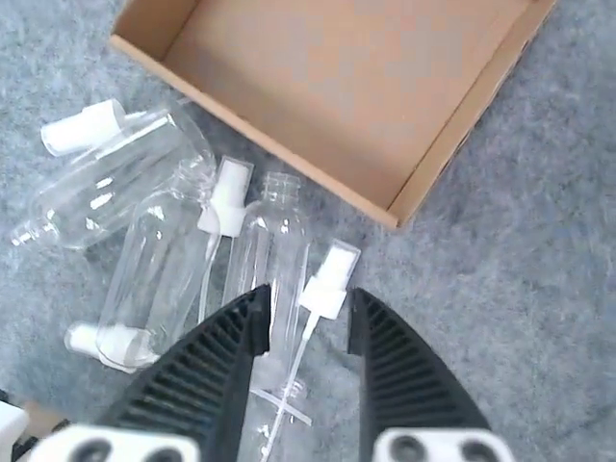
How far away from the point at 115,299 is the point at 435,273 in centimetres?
19.3

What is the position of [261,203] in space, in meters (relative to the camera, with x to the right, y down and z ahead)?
(-0.034, -0.017, 0.261)

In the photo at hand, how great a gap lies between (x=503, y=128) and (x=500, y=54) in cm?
4.4

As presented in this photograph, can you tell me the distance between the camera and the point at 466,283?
0.260 metres

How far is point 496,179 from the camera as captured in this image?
26.1cm

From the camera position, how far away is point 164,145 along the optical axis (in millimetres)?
260

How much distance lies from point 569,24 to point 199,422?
29.6 centimetres

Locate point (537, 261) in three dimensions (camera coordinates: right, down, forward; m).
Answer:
(0.132, 0.018, 0.261)

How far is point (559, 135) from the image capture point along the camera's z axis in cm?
26.1

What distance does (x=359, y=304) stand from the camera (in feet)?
0.415

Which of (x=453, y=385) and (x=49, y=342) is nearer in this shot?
(x=453, y=385)

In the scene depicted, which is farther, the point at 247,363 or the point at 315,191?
the point at 315,191

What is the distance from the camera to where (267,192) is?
0.261m

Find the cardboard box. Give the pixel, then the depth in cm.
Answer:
(318,87), 25.9 cm

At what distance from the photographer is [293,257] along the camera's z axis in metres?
0.260

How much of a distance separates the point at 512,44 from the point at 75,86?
0.250m

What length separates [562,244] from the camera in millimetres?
261
